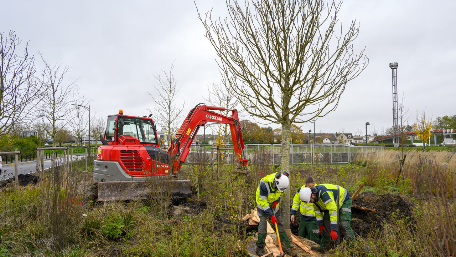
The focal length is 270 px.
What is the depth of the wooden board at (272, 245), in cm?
476.6
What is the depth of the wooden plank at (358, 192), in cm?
598.8
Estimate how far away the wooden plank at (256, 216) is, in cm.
574.6
